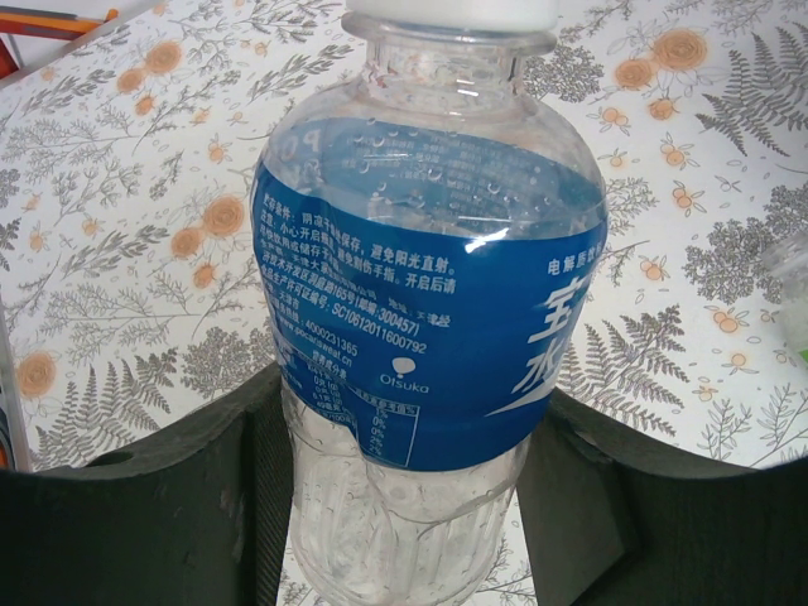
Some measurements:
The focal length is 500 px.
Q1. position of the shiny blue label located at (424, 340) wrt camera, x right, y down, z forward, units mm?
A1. (4, 6, 77)

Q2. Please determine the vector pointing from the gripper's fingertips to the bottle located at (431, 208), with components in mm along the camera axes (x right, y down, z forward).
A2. (3, -33, -76)

